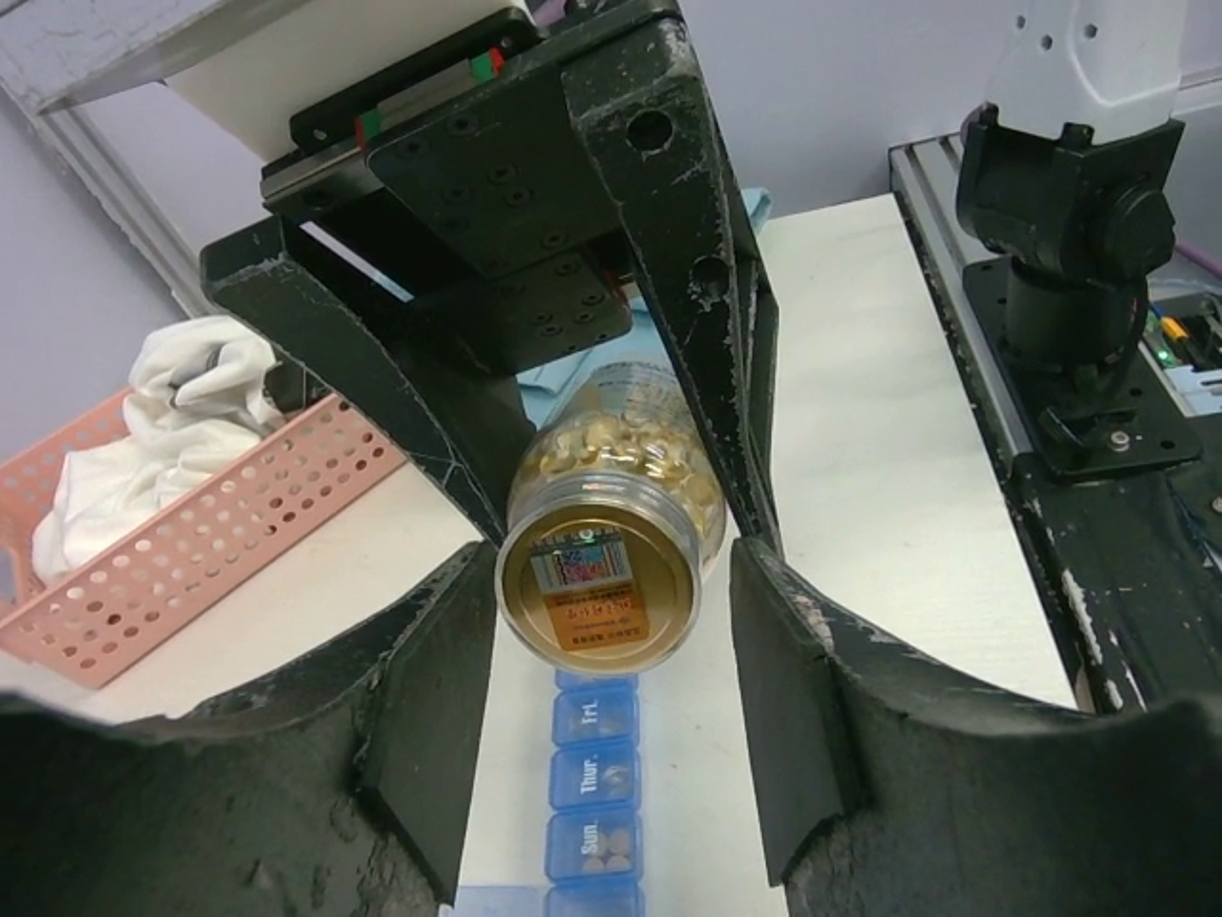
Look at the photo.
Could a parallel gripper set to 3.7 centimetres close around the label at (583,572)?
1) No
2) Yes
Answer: 2
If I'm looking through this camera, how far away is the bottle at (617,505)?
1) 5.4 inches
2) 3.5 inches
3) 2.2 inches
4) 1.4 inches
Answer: 1
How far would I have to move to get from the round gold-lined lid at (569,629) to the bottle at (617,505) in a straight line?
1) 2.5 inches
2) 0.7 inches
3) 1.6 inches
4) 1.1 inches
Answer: 4
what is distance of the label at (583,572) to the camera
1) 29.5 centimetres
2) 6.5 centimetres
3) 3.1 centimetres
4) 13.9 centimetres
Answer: 4
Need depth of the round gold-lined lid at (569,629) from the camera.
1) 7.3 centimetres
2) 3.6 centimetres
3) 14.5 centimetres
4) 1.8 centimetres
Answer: 3
